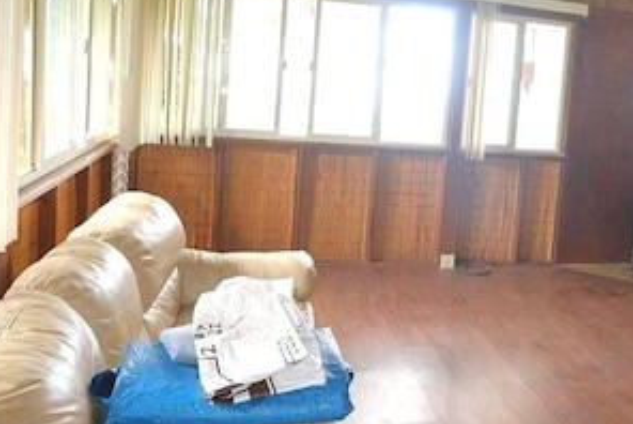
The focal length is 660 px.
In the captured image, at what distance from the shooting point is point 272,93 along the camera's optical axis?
489cm

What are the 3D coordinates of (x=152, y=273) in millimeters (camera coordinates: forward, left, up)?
(2756, 600, -219)

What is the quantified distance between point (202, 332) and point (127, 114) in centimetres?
294

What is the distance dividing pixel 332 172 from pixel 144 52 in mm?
1519

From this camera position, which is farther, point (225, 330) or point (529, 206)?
point (529, 206)

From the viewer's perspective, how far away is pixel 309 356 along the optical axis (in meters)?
1.65

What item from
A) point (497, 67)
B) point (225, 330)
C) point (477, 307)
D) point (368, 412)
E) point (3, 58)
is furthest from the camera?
point (497, 67)

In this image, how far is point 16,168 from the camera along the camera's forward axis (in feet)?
7.19

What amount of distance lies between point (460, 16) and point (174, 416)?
156 inches

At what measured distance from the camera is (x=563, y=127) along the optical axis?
5046 millimetres

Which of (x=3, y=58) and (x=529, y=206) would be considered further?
(x=529, y=206)

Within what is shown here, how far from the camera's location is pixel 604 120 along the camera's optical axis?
16.4 ft

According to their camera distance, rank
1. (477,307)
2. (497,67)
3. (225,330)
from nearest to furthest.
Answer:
1. (225,330)
2. (477,307)
3. (497,67)

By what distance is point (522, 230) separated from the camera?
5214 mm

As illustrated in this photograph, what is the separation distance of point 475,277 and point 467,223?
52cm

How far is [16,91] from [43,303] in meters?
0.75

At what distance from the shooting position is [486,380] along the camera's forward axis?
3.23 metres

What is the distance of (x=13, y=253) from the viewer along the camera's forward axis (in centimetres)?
266

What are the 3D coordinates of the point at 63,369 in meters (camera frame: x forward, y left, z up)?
(1.55, 0.51, -0.32)

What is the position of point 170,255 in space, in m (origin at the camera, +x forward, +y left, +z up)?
(3.00, 0.59, -0.17)

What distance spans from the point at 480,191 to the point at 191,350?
3783 millimetres

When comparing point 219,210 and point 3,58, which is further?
point 219,210

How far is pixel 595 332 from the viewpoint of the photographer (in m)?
3.80
